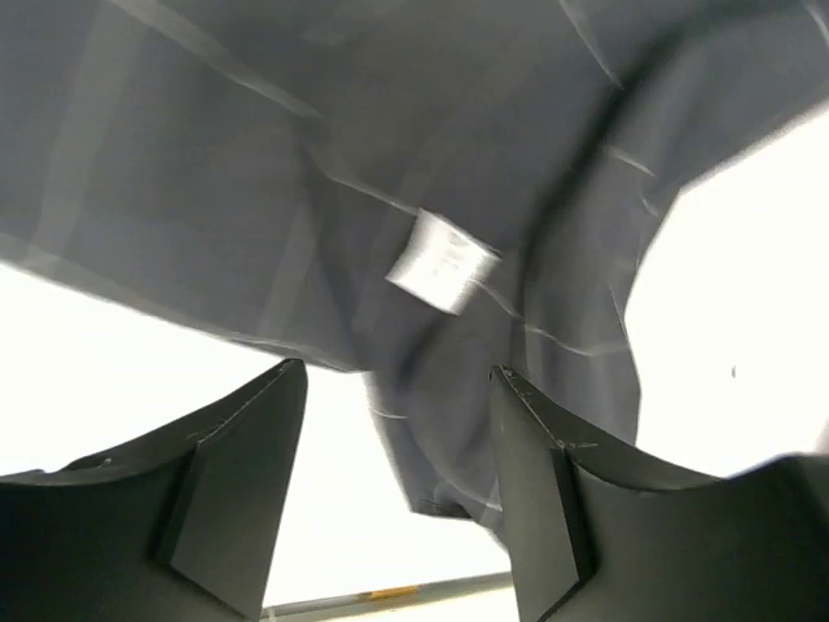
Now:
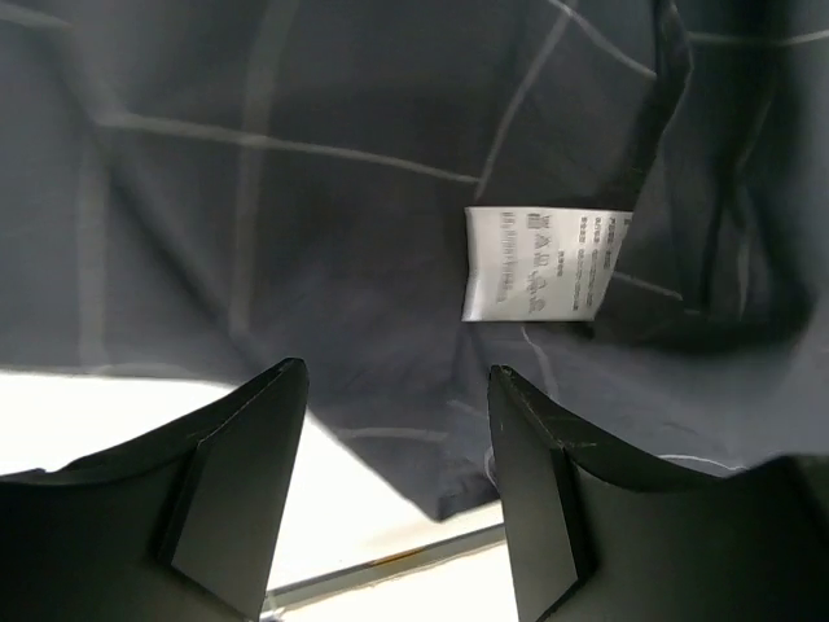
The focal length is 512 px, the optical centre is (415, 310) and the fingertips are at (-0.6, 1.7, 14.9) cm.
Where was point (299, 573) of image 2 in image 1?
[297, 595]
